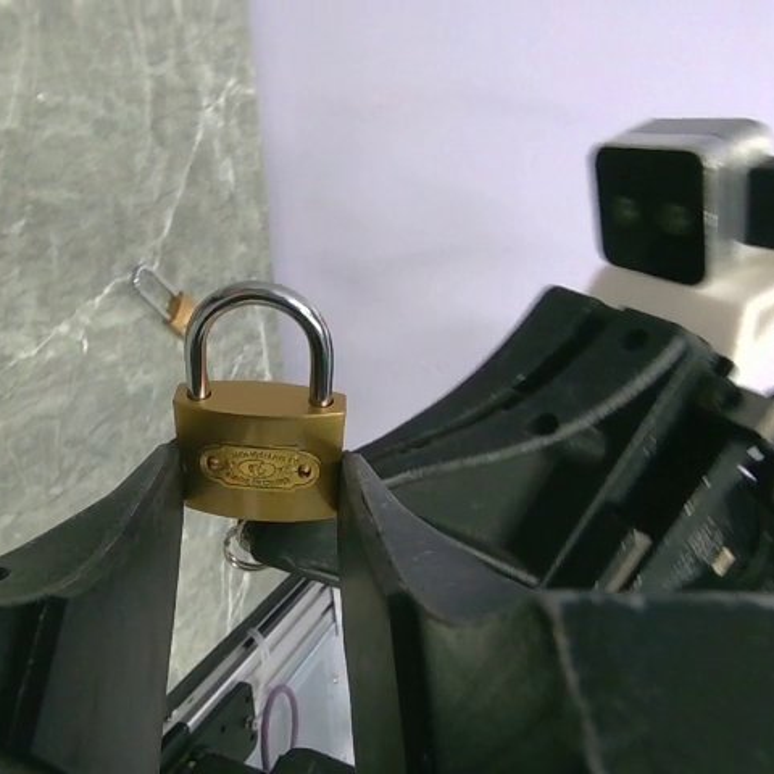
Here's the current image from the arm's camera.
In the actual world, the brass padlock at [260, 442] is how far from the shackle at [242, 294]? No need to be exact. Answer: 3 centimeters
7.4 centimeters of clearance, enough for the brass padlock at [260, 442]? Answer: Yes
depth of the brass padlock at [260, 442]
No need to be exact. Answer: 14 centimeters
